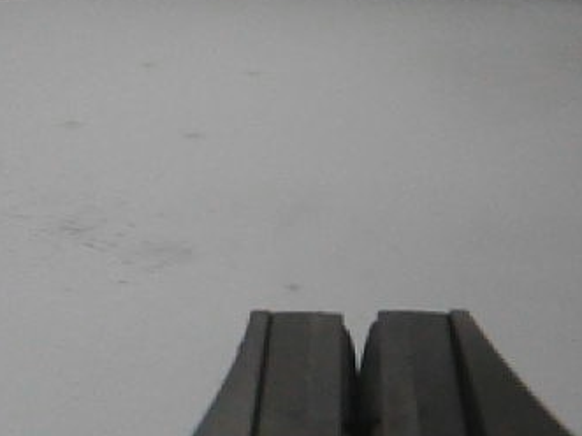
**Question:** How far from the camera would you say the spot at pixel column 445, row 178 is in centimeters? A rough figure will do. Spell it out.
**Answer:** Two hundred two centimetres.

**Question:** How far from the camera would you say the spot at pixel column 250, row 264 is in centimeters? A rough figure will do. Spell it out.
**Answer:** One hundred seventy-seven centimetres.

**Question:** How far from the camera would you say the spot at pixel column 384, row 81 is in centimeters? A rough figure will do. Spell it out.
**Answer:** Two hundred fifty-two centimetres.

